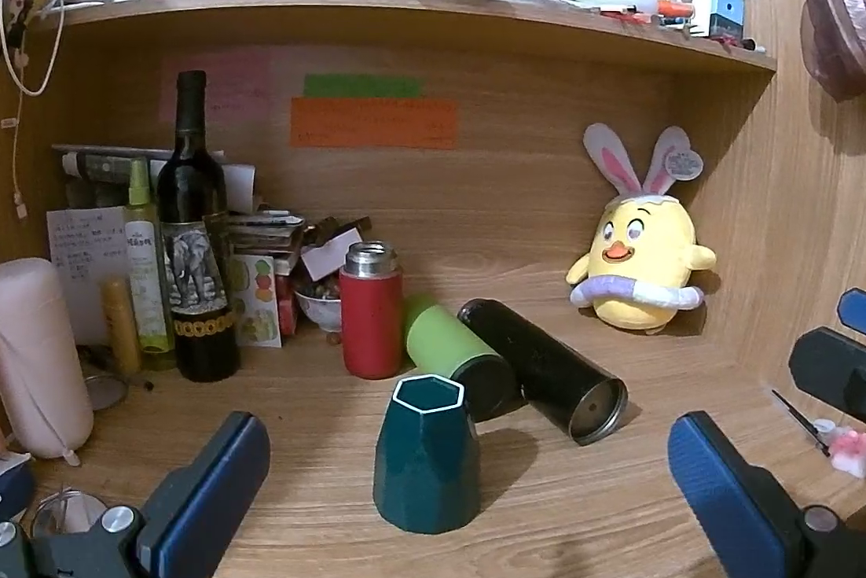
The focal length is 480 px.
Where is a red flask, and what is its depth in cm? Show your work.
Location: (372, 312)
Edges: (368, 242), (376, 379)
Apparent size = √((376 - 368)² + (379 - 242)²) = 137 px
True size ≈ 13.6 cm
Depth = focal length × true size / apparent size = 480 × 13.6 / 137 = 47.6 cm
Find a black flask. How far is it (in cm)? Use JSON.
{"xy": [544, 372], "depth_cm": 40.3}
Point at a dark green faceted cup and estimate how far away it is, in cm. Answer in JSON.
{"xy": [427, 461], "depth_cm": 27.2}
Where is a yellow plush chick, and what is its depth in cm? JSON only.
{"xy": [640, 265], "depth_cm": 56.1}
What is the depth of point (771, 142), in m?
0.463
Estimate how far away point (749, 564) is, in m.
0.065
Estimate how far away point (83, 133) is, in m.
0.407
